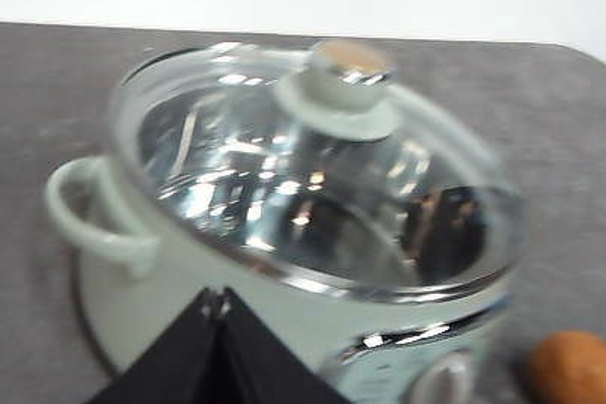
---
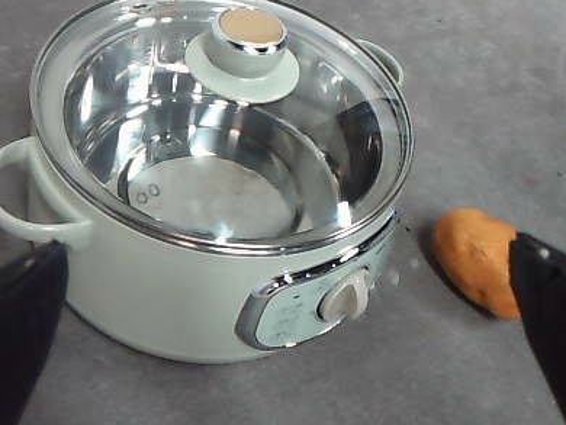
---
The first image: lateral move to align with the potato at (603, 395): Right: 230 mm
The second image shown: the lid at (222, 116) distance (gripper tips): 400 mm
